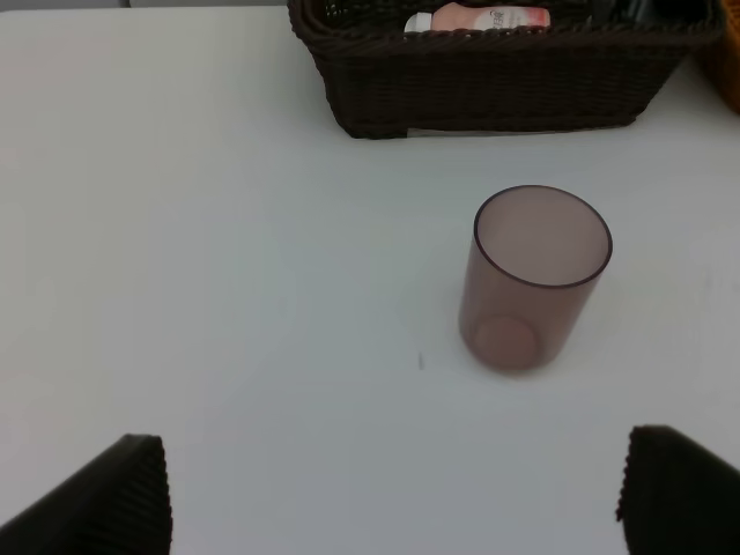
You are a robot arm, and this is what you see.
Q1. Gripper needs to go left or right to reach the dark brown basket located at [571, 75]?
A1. I'd say right.

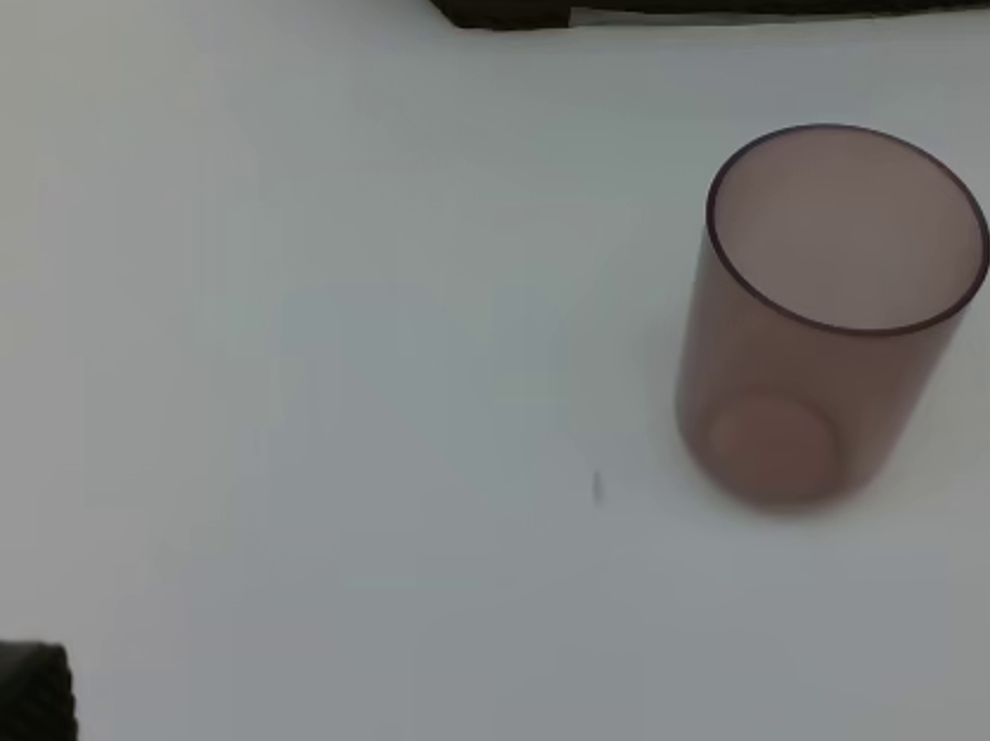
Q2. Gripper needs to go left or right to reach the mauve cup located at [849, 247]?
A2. I'd say right.

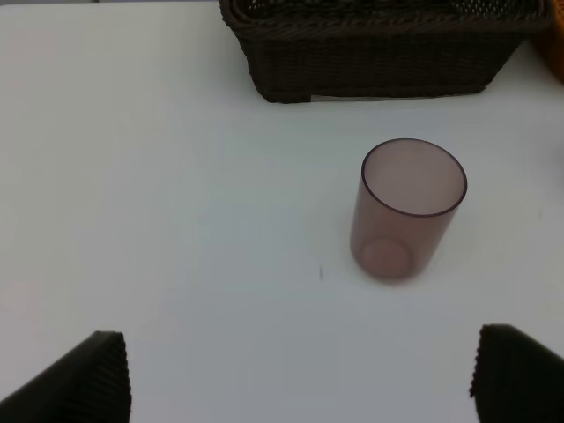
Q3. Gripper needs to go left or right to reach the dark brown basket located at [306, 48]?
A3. I'd say right.

